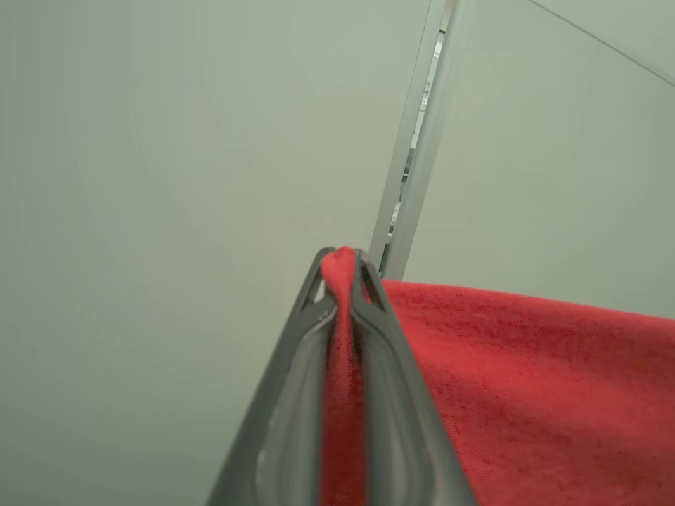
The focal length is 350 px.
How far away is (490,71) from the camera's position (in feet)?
1.68

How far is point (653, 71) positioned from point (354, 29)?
552 millimetres

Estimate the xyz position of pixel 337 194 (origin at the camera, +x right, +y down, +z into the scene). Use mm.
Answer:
(0, -93, 540)

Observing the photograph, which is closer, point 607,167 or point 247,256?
point 247,256

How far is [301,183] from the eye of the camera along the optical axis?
1.713ft

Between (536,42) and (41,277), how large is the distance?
0.78 m

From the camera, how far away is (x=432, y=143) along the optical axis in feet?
1.69

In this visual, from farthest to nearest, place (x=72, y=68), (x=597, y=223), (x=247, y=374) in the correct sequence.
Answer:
(x=597, y=223), (x=247, y=374), (x=72, y=68)

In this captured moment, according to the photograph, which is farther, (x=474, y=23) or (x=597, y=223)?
(x=597, y=223)

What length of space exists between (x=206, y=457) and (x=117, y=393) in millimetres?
175

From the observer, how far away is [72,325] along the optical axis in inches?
17.31

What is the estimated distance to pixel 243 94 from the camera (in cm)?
46.9

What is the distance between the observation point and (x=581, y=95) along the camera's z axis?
0.56 metres

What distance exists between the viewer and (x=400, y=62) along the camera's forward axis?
1.618 ft

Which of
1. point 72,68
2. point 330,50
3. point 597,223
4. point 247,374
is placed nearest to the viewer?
point 72,68

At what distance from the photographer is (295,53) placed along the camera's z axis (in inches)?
18.61

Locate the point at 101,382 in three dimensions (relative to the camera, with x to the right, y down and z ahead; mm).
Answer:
(-326, 180, 464)

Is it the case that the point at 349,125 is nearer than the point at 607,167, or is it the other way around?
the point at 349,125

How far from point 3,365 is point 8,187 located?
227 millimetres

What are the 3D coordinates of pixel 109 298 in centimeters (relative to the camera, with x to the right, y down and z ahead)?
(-30.6, 6.1, 45.1)

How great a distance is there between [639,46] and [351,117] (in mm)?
529

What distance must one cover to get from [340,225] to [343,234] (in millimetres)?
16

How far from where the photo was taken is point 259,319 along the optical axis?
536 mm
